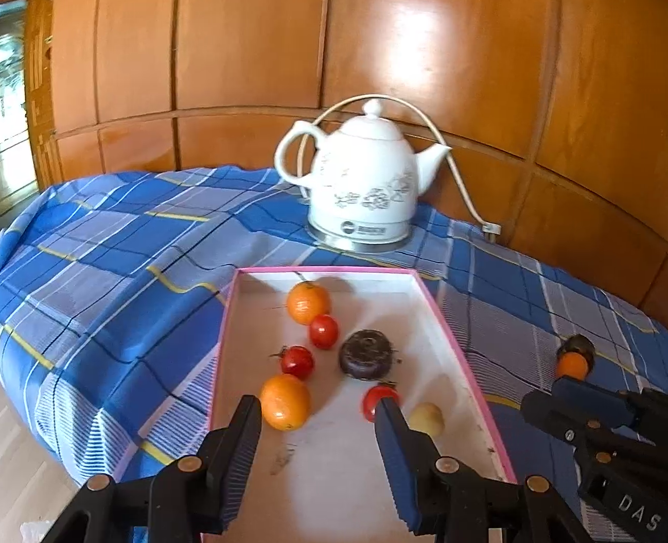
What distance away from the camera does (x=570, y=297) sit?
0.410 meters

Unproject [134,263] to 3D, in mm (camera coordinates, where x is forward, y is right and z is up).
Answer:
(359, -261, 19)

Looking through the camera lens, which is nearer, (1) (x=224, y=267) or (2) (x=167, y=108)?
(1) (x=224, y=267)

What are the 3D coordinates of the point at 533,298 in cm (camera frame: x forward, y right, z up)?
(38.5, 28.4, -2.7)

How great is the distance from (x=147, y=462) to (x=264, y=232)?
13.03 inches

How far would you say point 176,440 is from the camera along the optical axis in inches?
6.87

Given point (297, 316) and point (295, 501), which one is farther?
point (297, 316)

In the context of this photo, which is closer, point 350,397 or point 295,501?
point 295,501

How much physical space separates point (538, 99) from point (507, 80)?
0.060 meters

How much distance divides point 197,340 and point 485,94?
1.800 feet

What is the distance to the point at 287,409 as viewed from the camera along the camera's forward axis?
0.181 m

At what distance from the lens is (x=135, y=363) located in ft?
0.643

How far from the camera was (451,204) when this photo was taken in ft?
1.799

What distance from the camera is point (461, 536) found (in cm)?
4.4

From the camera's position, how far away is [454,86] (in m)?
0.441

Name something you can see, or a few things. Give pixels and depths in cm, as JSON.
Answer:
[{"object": "small yellow fruit", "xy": [427, 419], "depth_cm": 18.8}, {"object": "white ceramic electric kettle", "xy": [363, 183], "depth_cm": 37.3}, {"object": "dark purple fruit", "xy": [366, 356], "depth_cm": 23.0}]

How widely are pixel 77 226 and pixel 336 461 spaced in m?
0.608

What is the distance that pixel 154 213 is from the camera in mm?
485
